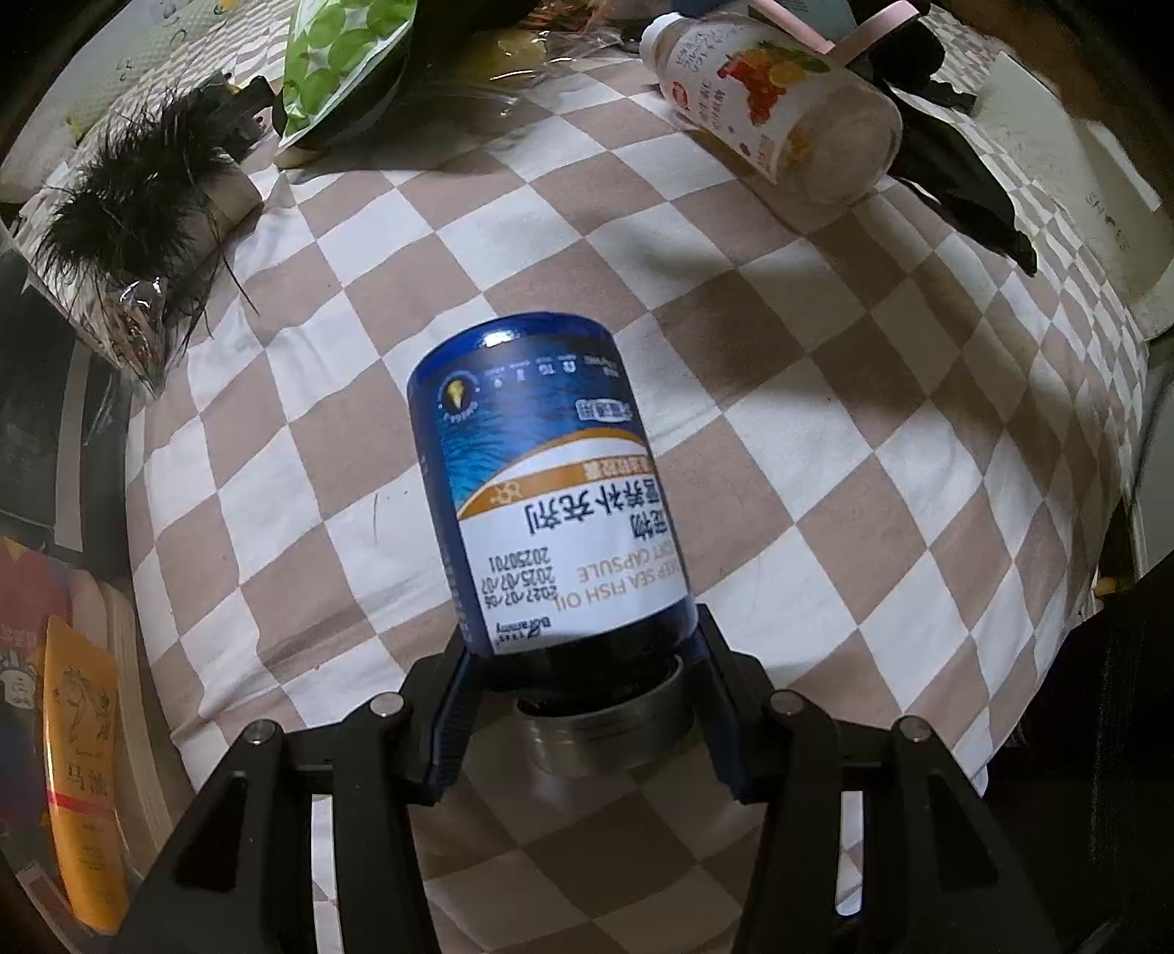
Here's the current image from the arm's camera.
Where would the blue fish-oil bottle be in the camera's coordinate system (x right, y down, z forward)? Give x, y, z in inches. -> (-0.1, 0.5, 3.3)
